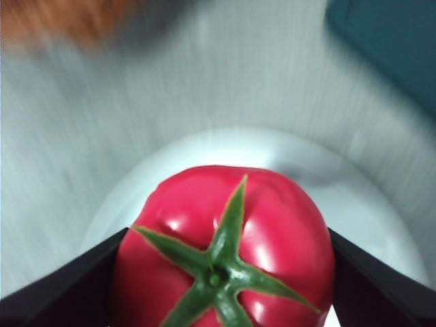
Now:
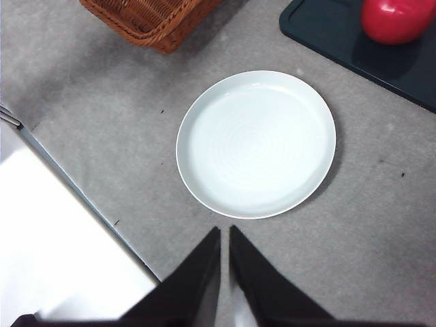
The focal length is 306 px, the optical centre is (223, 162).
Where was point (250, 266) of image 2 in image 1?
on the gripper
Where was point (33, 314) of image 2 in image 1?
out of view
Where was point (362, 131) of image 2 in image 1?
out of view
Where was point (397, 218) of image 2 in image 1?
out of view
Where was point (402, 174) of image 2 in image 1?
out of view
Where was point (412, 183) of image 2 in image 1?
out of view
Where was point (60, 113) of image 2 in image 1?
out of view
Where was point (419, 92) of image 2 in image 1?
out of view
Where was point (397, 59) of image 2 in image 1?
out of view
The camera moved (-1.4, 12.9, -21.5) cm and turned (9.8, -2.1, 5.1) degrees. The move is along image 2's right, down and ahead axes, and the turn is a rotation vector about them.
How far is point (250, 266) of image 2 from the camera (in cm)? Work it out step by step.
Match in image 1: it moves with the camera, so can't triangulate
Depth by eye ≈ 8.9 cm
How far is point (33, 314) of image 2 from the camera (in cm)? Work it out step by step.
Match in image 1: out of view, so can't triangulate
Depth by eye ≈ 37.2 cm
